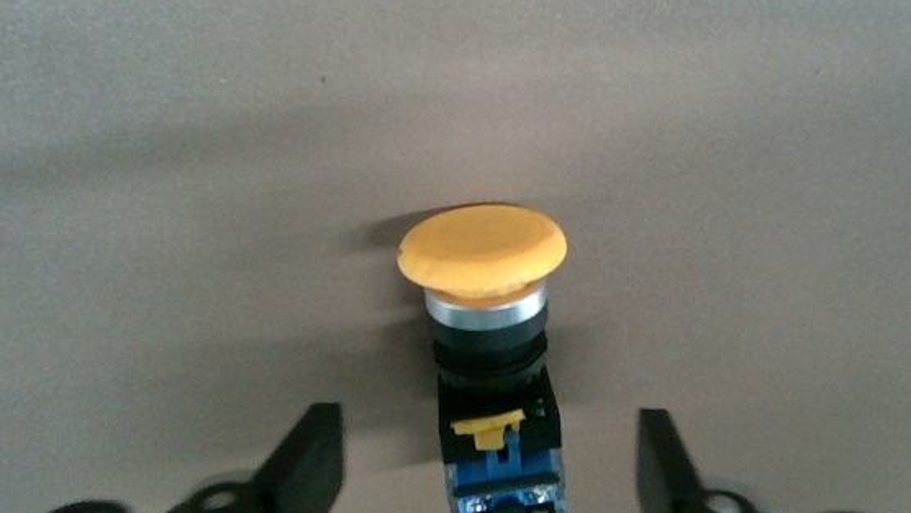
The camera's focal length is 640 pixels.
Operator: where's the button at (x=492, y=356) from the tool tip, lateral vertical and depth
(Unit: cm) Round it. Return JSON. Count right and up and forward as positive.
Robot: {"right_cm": 0, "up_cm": 3, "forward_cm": -2}
